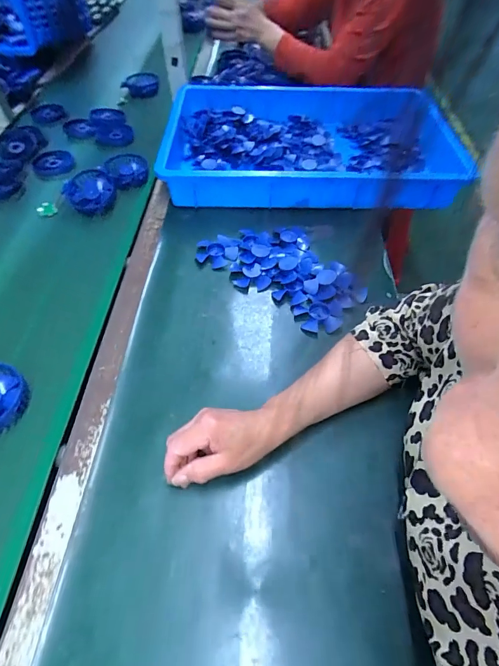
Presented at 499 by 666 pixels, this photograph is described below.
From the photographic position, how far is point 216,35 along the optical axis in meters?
0.95

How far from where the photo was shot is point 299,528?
0.38 metres

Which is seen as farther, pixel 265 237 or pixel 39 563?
pixel 265 237

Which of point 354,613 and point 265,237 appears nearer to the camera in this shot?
point 354,613

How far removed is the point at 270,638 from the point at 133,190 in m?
0.72

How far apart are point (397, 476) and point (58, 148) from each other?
89.9 cm

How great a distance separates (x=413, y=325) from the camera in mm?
400

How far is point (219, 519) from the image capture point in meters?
0.38

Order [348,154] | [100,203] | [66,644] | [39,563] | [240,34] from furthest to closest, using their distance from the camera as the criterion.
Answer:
[240,34] → [348,154] → [100,203] → [39,563] → [66,644]

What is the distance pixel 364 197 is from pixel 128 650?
690 mm

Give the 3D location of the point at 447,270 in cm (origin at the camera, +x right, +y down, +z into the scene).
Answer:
(64.6, -20.4, 118.1)

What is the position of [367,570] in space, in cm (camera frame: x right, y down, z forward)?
(11.6, 23.2, 35.4)

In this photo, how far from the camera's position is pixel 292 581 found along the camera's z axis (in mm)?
351

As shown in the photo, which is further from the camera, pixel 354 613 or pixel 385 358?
pixel 385 358

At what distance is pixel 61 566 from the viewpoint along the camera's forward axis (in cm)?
35.4

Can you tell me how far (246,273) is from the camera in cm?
57.7

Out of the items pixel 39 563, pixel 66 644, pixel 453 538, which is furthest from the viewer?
pixel 39 563

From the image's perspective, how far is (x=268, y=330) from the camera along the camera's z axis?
0.53 metres

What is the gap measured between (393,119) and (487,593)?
858 mm

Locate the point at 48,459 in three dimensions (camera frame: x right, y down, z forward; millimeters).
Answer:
(-284, 178, 513)

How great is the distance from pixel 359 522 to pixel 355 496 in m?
0.03

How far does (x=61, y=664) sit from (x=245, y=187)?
25.58 inches

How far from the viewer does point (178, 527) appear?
1.229ft
